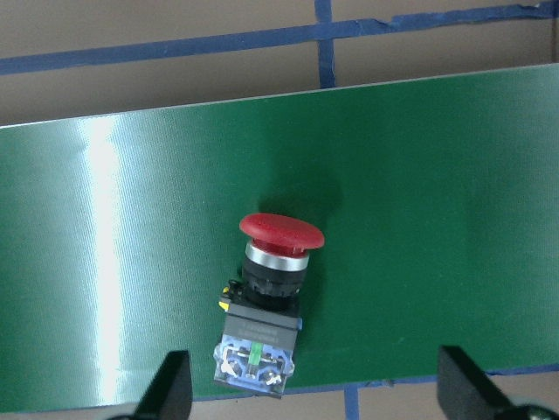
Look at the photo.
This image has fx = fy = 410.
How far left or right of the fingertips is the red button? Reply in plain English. Close to 1.1 centimeters left.
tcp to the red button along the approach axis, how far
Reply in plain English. Close to 2.5 centimeters.
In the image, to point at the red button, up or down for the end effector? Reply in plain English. Up, as the camera sees it.
